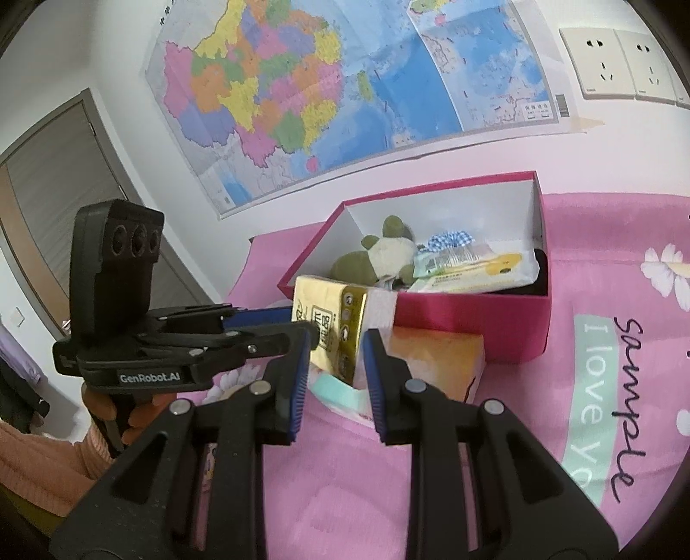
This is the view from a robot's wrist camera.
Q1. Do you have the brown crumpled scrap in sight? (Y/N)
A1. N

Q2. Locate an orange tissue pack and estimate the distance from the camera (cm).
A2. (436, 362), 17.9 centimeters

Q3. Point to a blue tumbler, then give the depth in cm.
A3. no blue tumbler in this image

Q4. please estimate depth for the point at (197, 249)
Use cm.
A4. ~123.1 centimeters

